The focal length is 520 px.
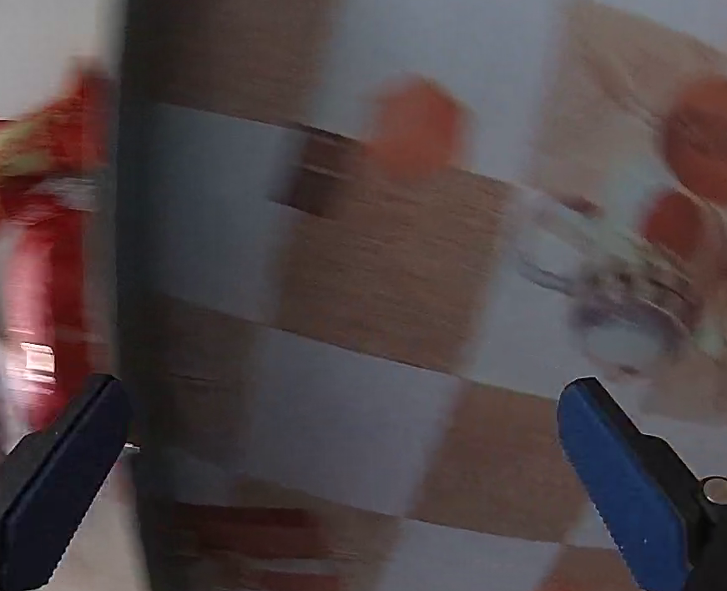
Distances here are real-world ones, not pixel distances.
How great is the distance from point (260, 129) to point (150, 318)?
0.075 metres

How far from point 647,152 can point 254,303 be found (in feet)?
0.434

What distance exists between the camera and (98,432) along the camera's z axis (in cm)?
9.3

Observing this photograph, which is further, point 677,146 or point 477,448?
point 477,448

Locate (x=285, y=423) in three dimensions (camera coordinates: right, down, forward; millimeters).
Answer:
(-26, 45, 173)

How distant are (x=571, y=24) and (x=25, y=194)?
0.176m

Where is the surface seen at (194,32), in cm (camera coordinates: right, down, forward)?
(-5.4, -8.2, 14.1)

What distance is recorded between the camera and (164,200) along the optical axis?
0.514 ft

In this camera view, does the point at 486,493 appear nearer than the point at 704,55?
No

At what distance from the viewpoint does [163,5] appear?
5.48 inches

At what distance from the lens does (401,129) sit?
0.143 metres

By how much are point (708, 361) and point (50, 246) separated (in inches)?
8.69

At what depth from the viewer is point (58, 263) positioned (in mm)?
138

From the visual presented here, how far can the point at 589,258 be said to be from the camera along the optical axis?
0.147 m

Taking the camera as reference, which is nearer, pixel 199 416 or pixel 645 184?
pixel 645 184

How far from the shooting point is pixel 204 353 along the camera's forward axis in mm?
169

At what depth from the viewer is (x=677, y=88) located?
0.424 ft

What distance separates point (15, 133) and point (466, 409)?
0.171 m

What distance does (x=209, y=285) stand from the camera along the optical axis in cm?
16.2

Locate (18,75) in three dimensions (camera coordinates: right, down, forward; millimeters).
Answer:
(-129, -78, 147)

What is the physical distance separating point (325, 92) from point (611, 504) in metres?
0.129
